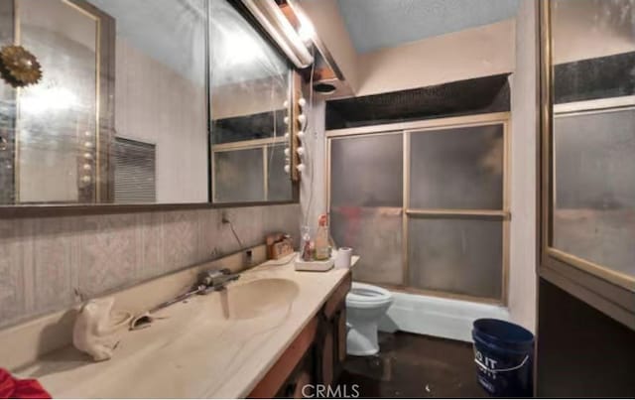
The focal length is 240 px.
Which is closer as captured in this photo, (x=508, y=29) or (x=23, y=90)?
(x=23, y=90)

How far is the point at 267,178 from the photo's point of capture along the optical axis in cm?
159

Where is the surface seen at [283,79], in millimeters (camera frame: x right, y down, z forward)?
(-244, -855, 1735)

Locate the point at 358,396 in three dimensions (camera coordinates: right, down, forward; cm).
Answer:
(22, 107, 133)

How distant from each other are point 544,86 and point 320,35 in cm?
105

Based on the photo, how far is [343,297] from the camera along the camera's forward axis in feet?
4.21

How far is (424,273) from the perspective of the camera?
80.0 inches

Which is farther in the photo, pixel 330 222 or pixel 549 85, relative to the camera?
pixel 330 222

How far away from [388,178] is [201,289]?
5.52ft

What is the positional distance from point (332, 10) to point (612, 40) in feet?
4.26

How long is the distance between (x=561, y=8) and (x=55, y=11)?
4.52 feet

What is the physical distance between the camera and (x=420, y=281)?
6.70 feet

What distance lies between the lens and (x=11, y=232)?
55 cm

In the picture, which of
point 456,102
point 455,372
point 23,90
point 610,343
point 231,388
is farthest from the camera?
point 456,102

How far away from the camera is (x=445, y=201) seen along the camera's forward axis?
6.44 feet

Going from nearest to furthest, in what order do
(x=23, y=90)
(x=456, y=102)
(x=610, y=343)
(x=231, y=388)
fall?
1. (x=231, y=388)
2. (x=23, y=90)
3. (x=610, y=343)
4. (x=456, y=102)

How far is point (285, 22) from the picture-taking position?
126 centimetres

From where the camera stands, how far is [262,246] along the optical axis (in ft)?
4.86

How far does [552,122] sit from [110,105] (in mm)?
1321

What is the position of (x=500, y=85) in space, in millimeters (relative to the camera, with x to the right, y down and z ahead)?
(1434, -894, 1908)

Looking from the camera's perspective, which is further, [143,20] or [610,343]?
[143,20]

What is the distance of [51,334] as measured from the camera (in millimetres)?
595

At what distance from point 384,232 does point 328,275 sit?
1.09 metres
